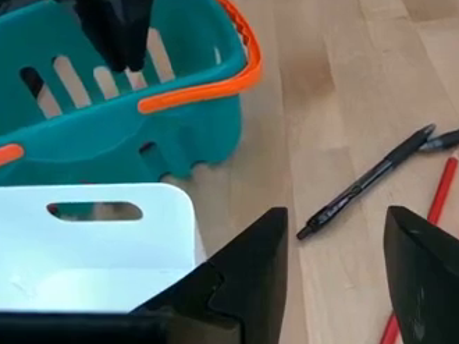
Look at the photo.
1. Does the right half of the photo contain more or less of the teal basket at 116,131 than the left half?
less
2. Would cropping away the left half of this picture keep the part of the teal basket at 116,131 in view?
no
